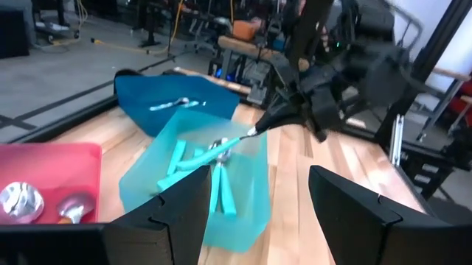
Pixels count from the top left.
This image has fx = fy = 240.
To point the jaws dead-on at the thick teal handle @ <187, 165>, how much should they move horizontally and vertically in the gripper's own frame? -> Left: 3.8in, down: 5.1in.
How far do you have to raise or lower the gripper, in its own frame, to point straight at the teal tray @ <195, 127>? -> Down: 3.9in.
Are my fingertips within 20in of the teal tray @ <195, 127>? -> Yes.
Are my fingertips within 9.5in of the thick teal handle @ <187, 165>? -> No.
